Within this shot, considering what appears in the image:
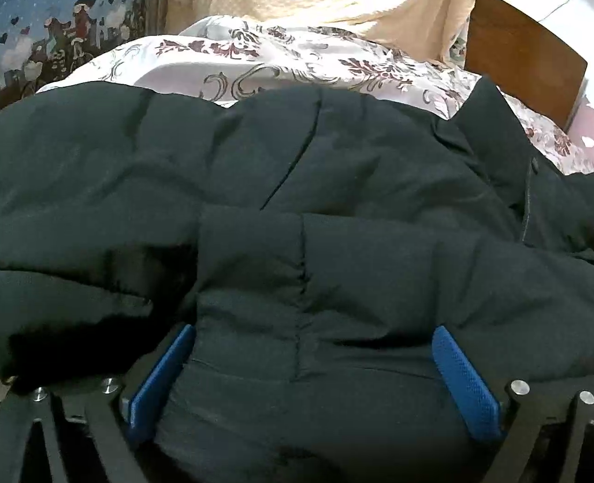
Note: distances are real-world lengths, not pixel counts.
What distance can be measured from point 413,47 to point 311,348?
4.073 ft

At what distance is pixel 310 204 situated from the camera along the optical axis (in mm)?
150

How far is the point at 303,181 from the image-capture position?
15.7cm

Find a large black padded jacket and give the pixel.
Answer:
[357, 219]

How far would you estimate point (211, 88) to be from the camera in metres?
0.275

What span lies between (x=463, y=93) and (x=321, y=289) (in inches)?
37.19

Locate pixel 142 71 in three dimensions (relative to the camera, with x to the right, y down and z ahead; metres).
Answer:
(-0.187, -0.202, 0.260)

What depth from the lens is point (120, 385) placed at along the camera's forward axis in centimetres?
6.6

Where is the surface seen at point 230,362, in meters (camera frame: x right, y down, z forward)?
(-0.024, 0.043, 0.094)

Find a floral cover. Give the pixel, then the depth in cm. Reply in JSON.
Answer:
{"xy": [264, 56], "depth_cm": 33.1}

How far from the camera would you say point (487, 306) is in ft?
0.369

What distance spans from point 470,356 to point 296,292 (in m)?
0.068

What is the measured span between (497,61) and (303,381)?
1541 millimetres

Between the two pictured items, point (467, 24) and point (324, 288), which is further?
point (467, 24)

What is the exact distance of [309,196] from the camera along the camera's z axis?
6.00 inches

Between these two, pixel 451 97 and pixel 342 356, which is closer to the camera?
pixel 342 356

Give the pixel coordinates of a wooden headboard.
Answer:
[524,60]

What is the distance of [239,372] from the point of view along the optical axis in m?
0.091

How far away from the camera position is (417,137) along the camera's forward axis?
0.204 metres

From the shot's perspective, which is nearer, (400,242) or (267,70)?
(400,242)
